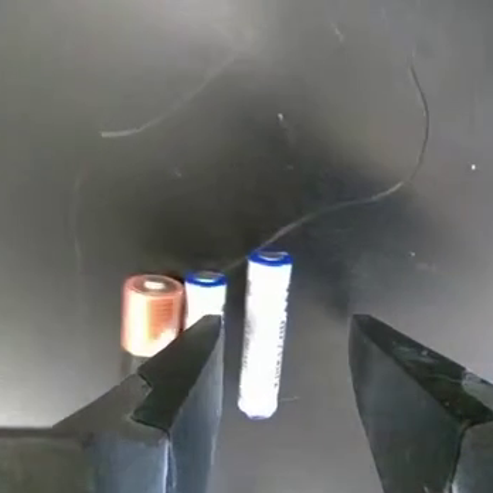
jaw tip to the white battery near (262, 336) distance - 0.2 in
